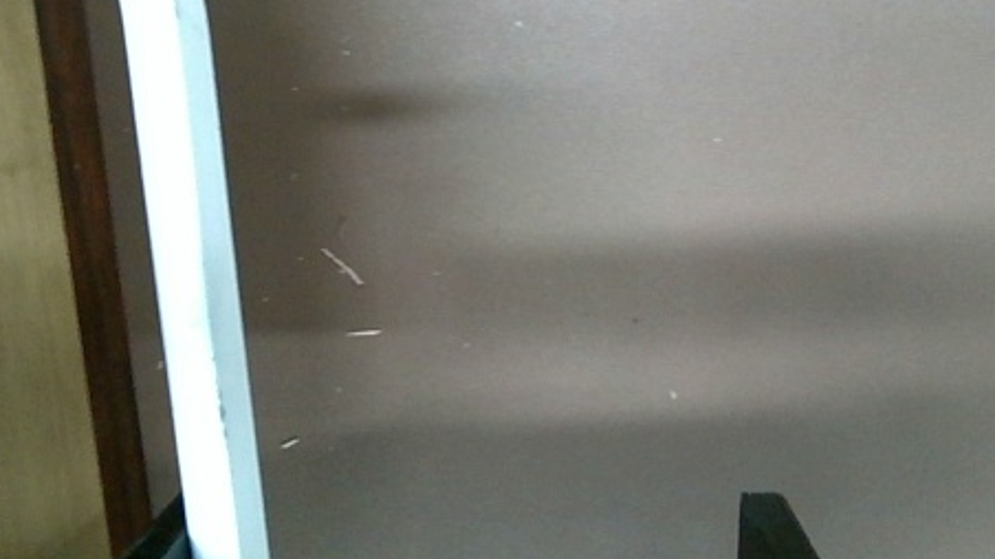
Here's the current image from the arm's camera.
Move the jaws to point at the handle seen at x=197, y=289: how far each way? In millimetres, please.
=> 39 to the left / 51 up
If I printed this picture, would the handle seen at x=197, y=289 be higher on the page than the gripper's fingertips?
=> yes
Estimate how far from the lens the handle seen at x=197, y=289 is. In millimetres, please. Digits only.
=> 122
